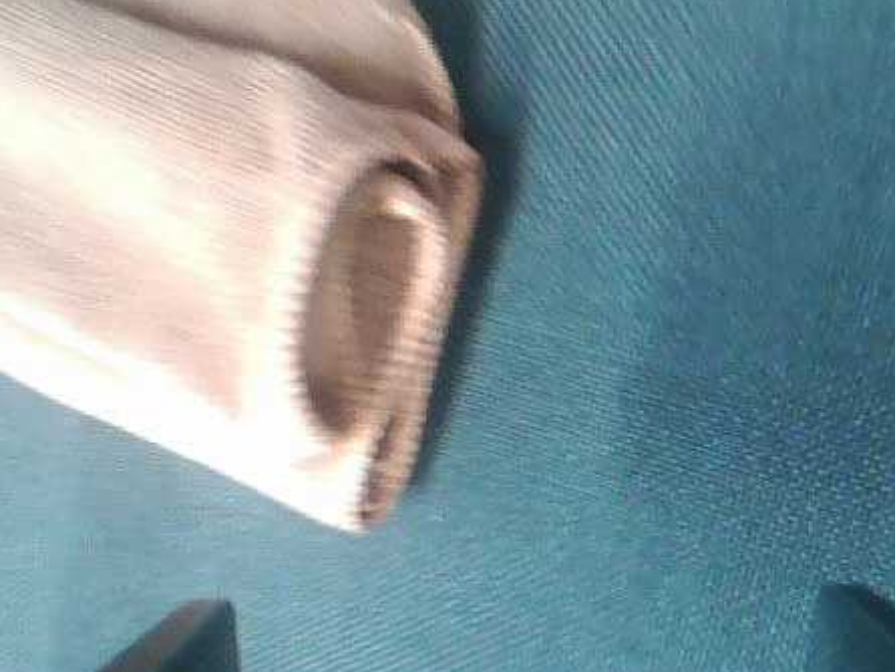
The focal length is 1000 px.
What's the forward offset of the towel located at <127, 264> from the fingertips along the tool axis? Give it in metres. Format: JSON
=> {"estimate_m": 0.096}
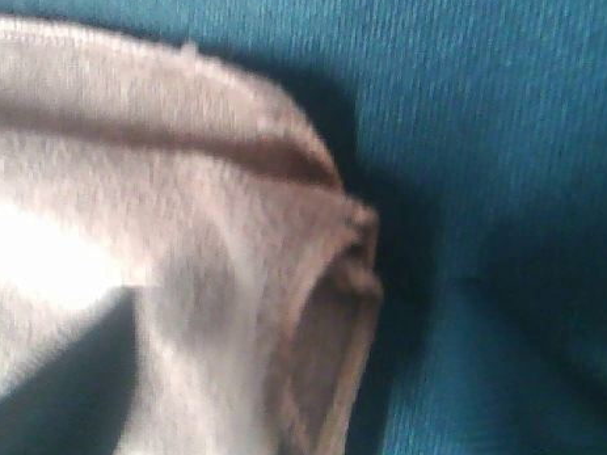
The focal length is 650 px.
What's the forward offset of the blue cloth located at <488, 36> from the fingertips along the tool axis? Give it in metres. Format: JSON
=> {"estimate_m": 0.022}
